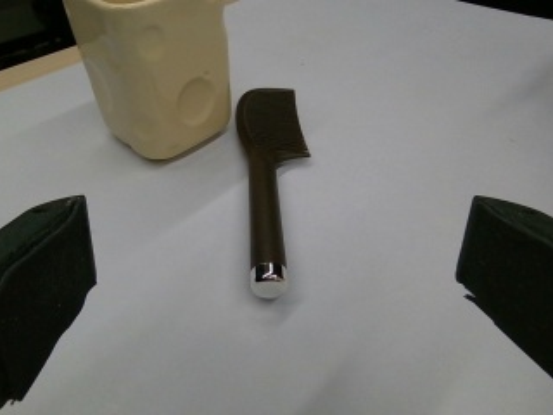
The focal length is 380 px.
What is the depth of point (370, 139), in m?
0.292
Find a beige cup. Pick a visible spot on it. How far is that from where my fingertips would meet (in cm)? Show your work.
Where the fingertips would meet: pixel (282, 214), depth ~ 11.2 cm
Beige cup: pixel (152, 44), depth ~ 21.1 cm
Forward = object depth - fingertip depth = 21.1 - 11.2 = 9.9 cm
Right of the fingertips ~ -6.4 cm
Down from the fingertips ~ -9.4 cm
Total distance = sqrt(forward**2 + right**2 + down**2) = sqrt(9.9**2 + (-6.4)**2 + (-9.4)**2) = 15.1 cm
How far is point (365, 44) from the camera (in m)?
0.414
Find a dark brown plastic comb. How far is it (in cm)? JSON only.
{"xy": [268, 123], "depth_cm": 29.1}
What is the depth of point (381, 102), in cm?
32.8
